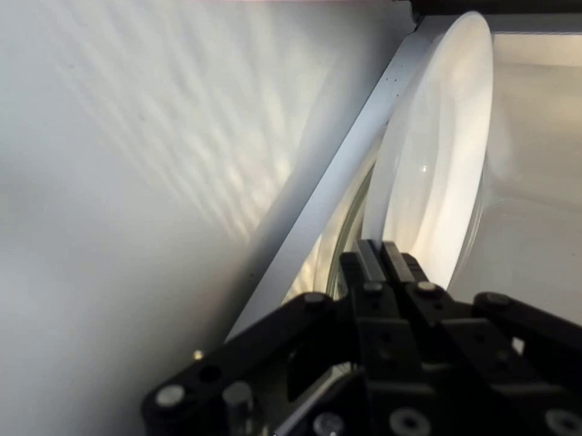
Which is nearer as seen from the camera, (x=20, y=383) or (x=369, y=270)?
(x=369, y=270)

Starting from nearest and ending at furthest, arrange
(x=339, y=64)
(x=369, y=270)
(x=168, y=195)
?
(x=369, y=270) → (x=168, y=195) → (x=339, y=64)

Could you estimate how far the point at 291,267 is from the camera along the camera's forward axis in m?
0.30

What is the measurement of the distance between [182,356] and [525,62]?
339 millimetres

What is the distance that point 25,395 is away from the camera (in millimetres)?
231

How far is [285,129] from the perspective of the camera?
0.30 meters

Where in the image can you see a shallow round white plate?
(439,140)

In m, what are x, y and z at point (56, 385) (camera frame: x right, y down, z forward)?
(-0.136, 0.097, 0.242)

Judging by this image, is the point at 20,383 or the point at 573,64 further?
the point at 573,64

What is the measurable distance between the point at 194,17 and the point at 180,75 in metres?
0.03

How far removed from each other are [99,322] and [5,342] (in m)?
0.05

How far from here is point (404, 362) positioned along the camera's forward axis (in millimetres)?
86

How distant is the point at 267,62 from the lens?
27.4 cm

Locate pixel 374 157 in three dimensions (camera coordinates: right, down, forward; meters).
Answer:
(0.064, -0.046, 0.315)

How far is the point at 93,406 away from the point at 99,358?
0.04m

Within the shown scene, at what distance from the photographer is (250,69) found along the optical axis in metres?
0.27

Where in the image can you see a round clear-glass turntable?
(350, 224)

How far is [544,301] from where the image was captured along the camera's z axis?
0.45 m

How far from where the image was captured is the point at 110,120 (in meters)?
0.22
